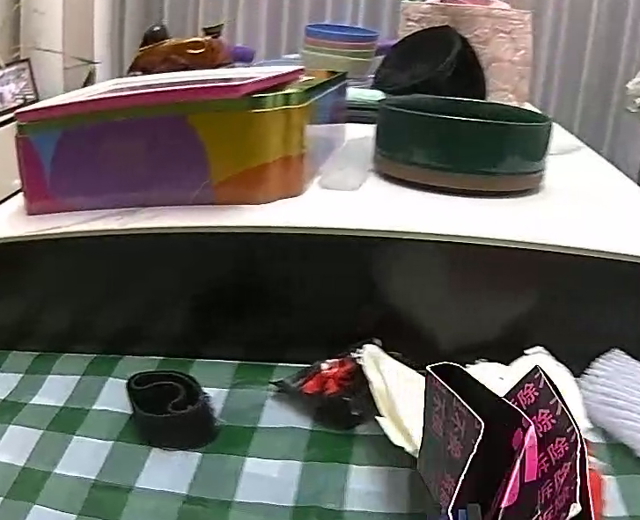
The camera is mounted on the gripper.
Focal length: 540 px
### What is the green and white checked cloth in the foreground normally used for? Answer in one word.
Covering

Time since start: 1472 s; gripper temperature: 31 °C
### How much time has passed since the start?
1472 s

### The spot at (217, 248) — depth? Answer in a sentence.
The camera is separated from the spot at (217, 248) by 13.5 in.

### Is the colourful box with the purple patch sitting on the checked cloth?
No, it is on the white surface behind the cloth.

### Does the spot at (456, 318) lie farther from the camera than the spot at (241, 502)? Reply YES or NO.
YES

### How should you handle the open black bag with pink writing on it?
Gently, keeping it upright.

### What distance is the low white counter at (322, 225) from the camera at? Answer in a sentence.
From the lens, the low white counter at (322, 225) is about 12.9 in away.

